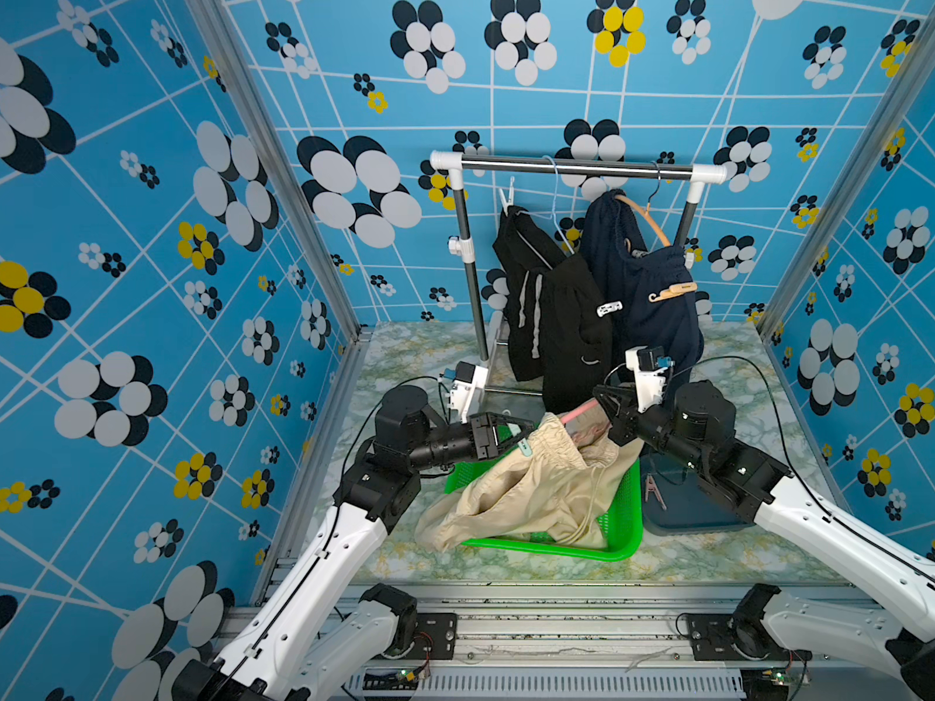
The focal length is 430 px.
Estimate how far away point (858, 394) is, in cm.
92.9
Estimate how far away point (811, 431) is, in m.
1.073
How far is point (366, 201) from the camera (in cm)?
97.5
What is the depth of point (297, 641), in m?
0.415
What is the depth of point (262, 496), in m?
0.870
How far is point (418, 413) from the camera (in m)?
0.536
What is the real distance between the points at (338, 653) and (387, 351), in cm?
78.1
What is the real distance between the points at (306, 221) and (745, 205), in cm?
99.4
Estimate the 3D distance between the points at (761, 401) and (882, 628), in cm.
64.6
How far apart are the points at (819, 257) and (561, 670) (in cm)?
105.1
